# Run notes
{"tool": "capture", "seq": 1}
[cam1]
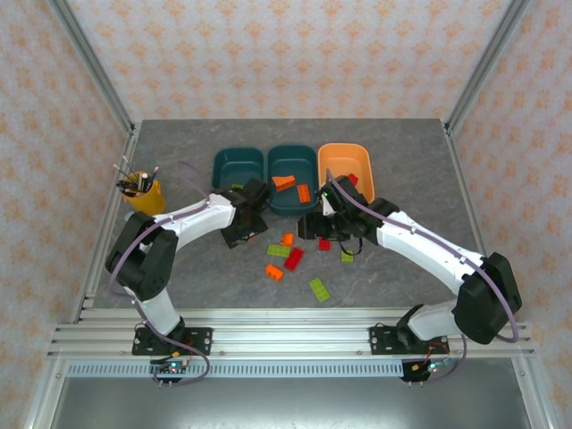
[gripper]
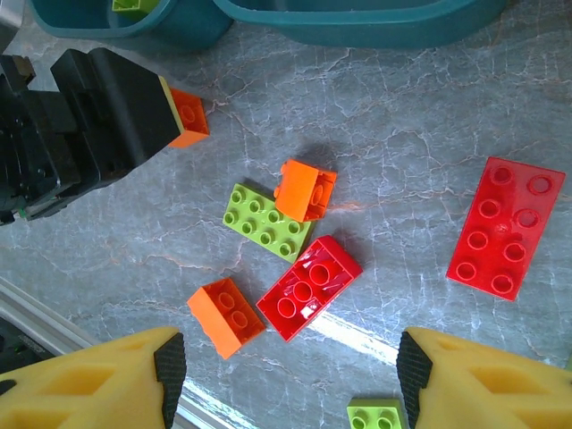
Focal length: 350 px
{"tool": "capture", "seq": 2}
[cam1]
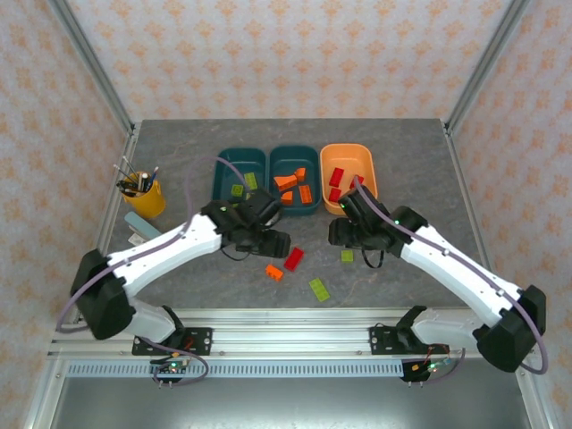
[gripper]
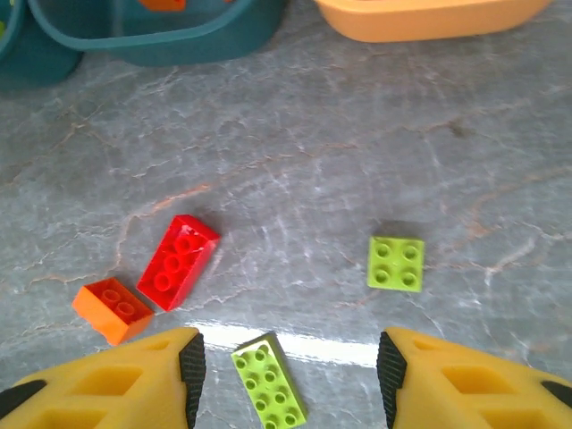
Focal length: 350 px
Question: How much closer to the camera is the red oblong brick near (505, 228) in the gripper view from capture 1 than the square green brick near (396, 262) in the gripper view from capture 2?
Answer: 50 mm

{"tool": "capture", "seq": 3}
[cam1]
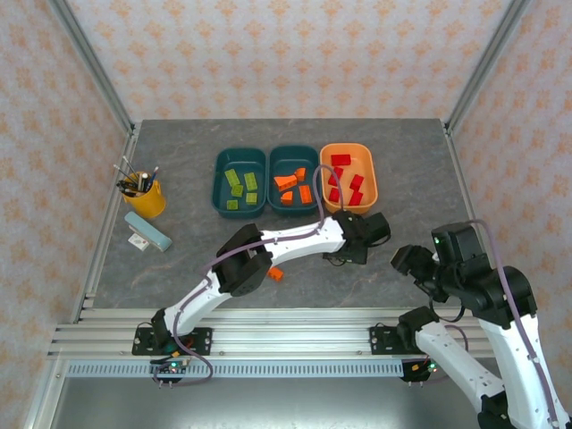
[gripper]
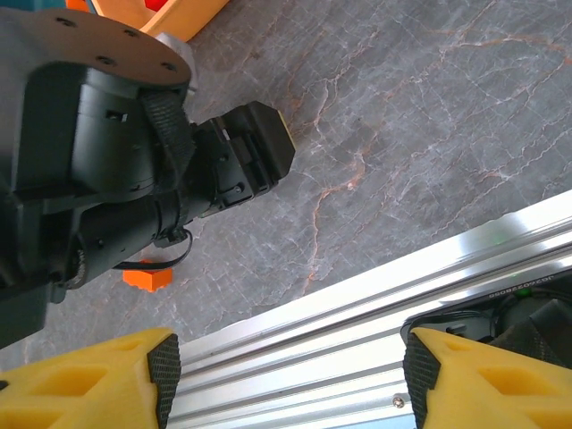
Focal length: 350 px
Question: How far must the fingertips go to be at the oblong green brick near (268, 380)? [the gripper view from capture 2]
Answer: 174 mm

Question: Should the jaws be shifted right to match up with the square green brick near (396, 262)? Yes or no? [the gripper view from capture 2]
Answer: yes

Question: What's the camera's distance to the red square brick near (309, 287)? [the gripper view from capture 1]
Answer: 212 mm

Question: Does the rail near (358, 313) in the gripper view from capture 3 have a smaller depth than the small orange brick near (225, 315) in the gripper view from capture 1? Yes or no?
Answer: no

